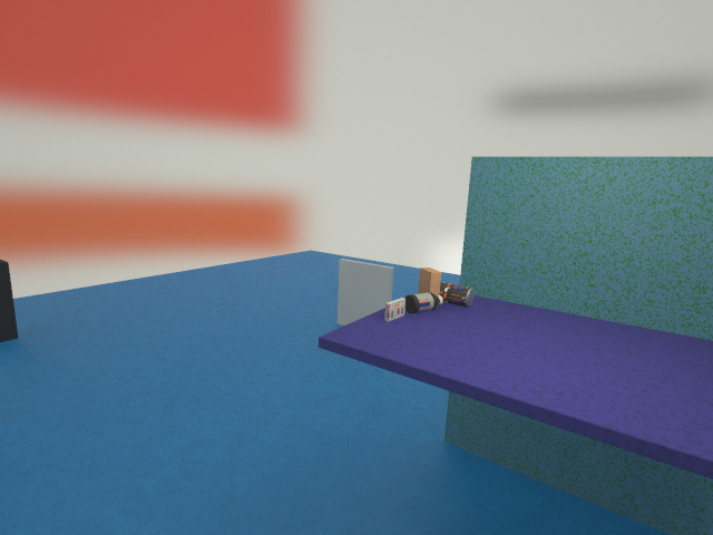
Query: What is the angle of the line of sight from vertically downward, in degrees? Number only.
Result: 78
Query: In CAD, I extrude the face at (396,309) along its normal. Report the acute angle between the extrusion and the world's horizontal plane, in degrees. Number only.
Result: 1
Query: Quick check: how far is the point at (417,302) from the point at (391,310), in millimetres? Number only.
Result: 101
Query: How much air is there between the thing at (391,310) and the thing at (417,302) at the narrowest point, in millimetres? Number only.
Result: 26
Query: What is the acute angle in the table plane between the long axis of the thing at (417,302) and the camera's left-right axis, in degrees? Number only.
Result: 30
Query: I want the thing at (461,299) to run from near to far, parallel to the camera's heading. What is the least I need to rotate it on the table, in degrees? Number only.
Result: 54
